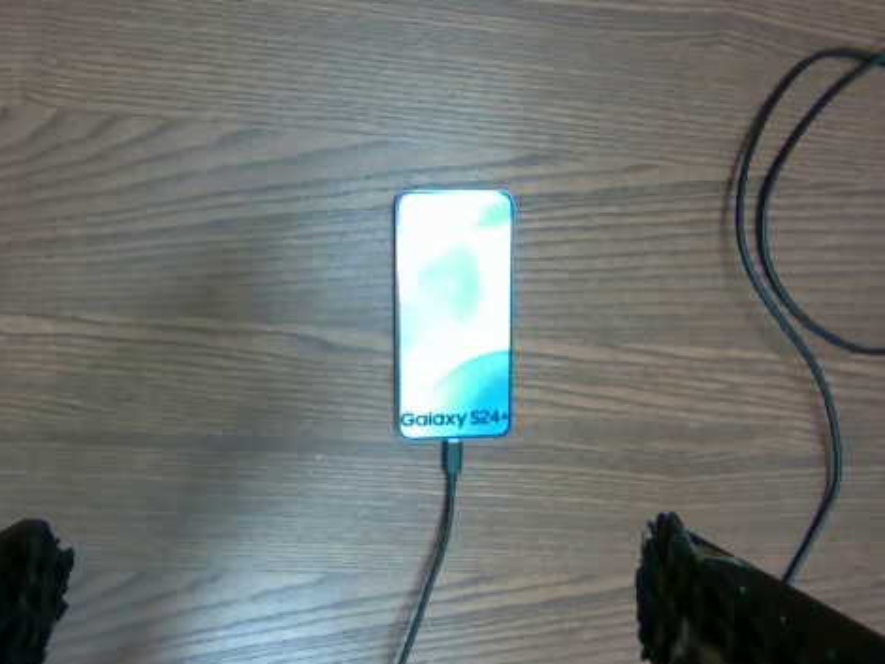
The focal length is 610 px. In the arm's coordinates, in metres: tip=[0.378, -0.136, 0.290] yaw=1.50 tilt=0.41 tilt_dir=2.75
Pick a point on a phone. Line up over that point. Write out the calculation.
Phone: at (452, 222)
Spot straight below the gripper: (294, 359)
Error right in the picture ≈ 0.098 m
Error up in the picture ≈ 0.087 m
Picture right, in the arm's axes = (cos(yaw), sin(yaw)) = (cos(1.50), sin(1.50)) = (0.071, 0.997)
Picture up, in the arm's axes = (-sin(yaw), cos(yaw)) = (-0.997, 0.071)
Move = error right × picture right + error up × picture up = 0.098 × (0.071, 0.997) + 0.087 × (-0.997, 0.071) = (-0.080, 0.104) m
Target = tip + move = (0.378, -0.136) + (-0.080, 0.104) = (0.298, -0.032) m
Distance to move = √((-0.080)² + 0.104²) = 0.131 m
Lined up already (within 0.02 m)? 0.131 ≥ 0.02, so no
